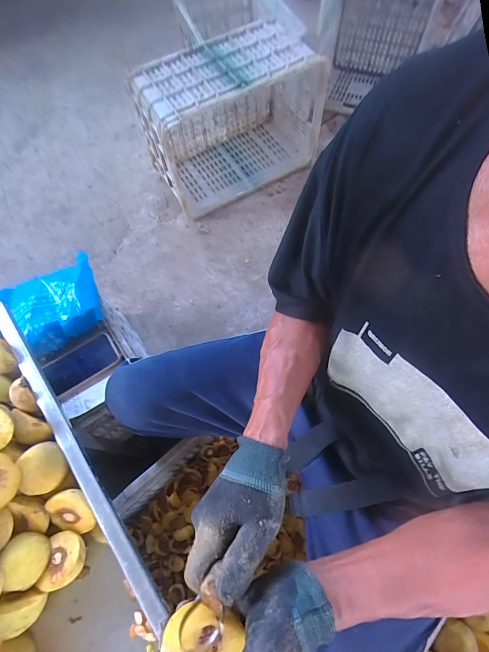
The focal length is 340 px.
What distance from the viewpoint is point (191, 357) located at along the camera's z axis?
50.2 cm

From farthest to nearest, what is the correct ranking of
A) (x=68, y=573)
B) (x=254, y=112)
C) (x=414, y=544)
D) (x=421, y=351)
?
(x=254, y=112) > (x=68, y=573) > (x=414, y=544) > (x=421, y=351)

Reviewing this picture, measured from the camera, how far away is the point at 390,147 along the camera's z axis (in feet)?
0.759

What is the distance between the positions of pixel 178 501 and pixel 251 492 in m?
0.473

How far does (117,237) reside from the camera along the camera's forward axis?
114.3cm

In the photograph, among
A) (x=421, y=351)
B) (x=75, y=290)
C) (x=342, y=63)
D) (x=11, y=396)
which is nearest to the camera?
(x=421, y=351)

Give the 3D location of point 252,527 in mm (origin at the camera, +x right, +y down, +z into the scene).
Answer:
(7, 171, 289)

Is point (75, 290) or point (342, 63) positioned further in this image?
point (342, 63)

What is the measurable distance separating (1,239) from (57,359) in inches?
27.92

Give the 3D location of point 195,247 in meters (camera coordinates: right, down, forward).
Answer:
(-0.162, -0.261, 1.122)

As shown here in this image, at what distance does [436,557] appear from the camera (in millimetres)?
309

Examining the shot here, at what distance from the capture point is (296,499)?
490mm

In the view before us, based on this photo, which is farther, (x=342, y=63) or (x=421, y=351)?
(x=342, y=63)

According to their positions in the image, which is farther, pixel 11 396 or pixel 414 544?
pixel 11 396

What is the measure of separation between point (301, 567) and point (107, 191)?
131.2cm

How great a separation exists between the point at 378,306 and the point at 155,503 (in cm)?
64.5

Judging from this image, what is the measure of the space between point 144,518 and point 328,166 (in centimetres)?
76.8

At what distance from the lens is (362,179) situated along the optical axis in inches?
10.19

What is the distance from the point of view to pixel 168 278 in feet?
3.534

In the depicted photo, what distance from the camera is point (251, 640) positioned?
0.246 metres

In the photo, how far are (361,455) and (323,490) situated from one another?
7.2 cm

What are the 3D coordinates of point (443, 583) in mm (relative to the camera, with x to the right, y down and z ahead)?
(172, 223, 294)

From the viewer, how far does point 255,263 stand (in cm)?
113.4
